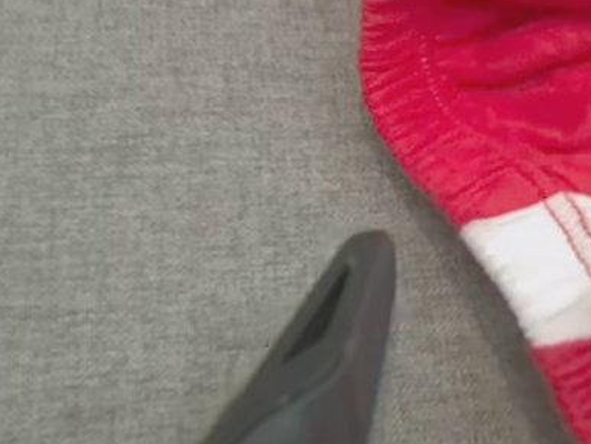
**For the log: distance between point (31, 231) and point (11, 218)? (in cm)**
around 0.4 cm

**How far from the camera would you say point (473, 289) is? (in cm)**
around 13.5 cm

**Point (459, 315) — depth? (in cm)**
around 13.4 cm

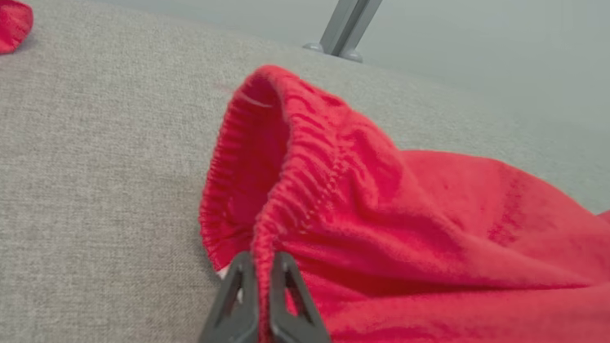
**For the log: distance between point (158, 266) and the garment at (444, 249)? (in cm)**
around 10.2 cm

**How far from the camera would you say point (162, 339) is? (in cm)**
around 12.0 cm

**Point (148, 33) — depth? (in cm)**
around 25.8 cm

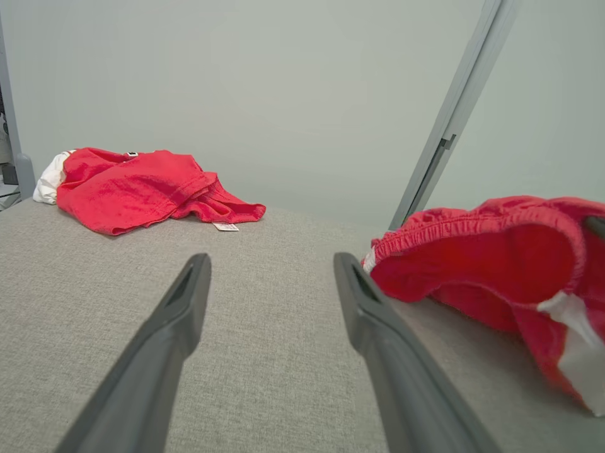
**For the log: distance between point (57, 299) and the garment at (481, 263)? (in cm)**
around 34.5 cm

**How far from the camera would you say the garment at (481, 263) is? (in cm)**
around 26.7 cm

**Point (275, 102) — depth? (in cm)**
around 67.8 cm

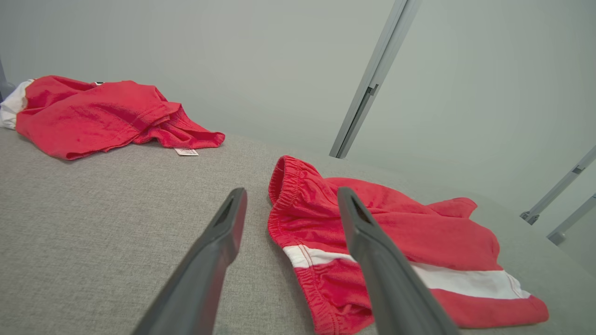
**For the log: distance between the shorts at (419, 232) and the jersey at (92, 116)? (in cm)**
around 41.5 cm

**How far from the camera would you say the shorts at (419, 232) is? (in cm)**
around 25.1 cm

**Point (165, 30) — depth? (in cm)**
around 54.6 cm

